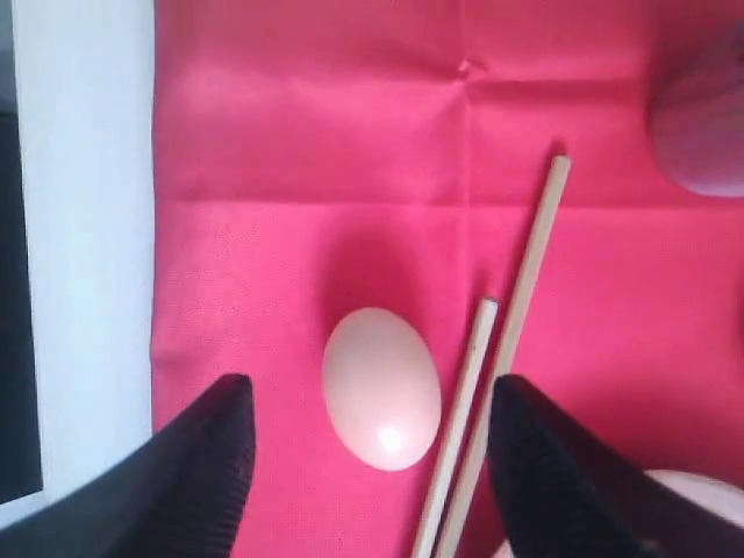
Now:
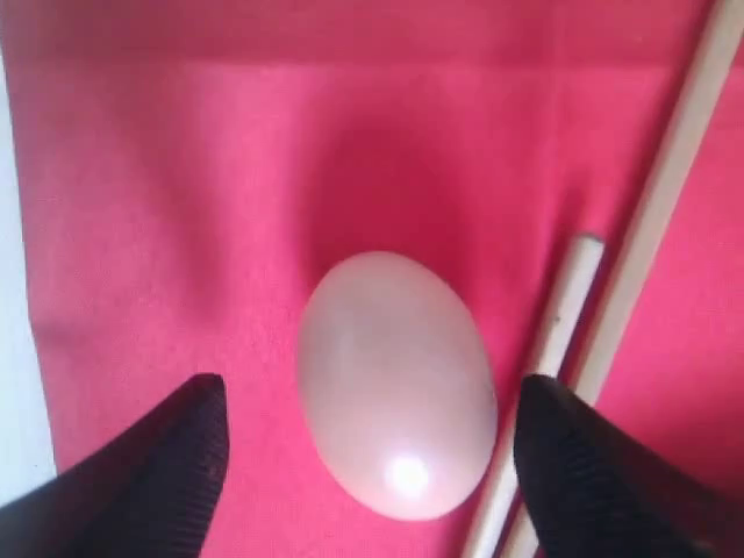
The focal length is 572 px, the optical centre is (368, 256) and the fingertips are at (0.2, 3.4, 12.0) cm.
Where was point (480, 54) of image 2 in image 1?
[424, 198]
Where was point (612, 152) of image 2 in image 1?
[499, 252]
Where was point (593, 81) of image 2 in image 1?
[486, 213]
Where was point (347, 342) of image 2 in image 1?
[354, 361]
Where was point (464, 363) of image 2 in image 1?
[423, 374]
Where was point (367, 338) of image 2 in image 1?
[367, 359]
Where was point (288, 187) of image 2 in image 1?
[316, 271]
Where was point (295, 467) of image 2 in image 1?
[319, 439]
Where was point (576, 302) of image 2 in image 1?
[484, 338]
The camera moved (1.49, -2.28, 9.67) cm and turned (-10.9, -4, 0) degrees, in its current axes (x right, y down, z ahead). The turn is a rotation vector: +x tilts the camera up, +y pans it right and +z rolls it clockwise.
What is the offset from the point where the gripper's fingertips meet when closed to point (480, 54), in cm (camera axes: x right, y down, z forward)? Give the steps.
In image 1: (424, 198)
Lens distortion: small
Corrected for the turn = (424, 198) rotated by (10.9, 4, 0) degrees = (468, 83)
Shift in y = 83 - 54 = 29 px
Pixels from centre = 83 - 256 = -173 px
Depth = (focal length * move down - pixels from centre * move ahead) / shift = (572 * (-2.28) - (-173) * 9.67) / 29 = (-1304.16 - (-1672.91)) / 29 = 368.75 / 29 = 12.7 cm
Right of the camera = (x - centre x) * depth / focal length = (480 - 368) * 12.7 / 572 = 2.5 cm
Down from the camera = (y - centre y) * depth / focal length = (54 - 256) * 12.7 / 572 = -4.5 cm
From the fingertips = (right, down, depth) - fingertips = (2.5, -4.5, 12.7) - (0.2, 3.4, 12.0) = (2.3, -7.9, 0.7) cm
Between the fingers? no
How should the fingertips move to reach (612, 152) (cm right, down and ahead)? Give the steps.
In image 1: (499, 252)
Lens distortion: small
Corrected for the turn = (499, 252) rotated by (10.9, 4, 0) degrees = (545, 141)
Shift in x = 545 - 612 = -67 px
Pixels from centre = 545 - 368 = 177 px
Depth = (focal length * move right - pixels from centre * move ahead) / shift = (572 * 1.49 - 177 * 9.67) / (-67) = (852.28 - 1711.59) / (-67) = -859.31 / (-67) = 12.8 cm
Right of the camera = (x - centre x) * depth / focal length = (612 - 368) * 12.8 / 572 = 5.5 cm
Down from the camera = (y - centre y) * depth / focal length = (152 - 256) * 12.8 / 572 = -2.3 cm
From the fingertips = (right, down, depth) - fingertips = (5.5, -2.3, 12.8) - (0.2, 3.4, 12.0) = (5.3, -5.7, 0.8) cm
Between the fingers? no
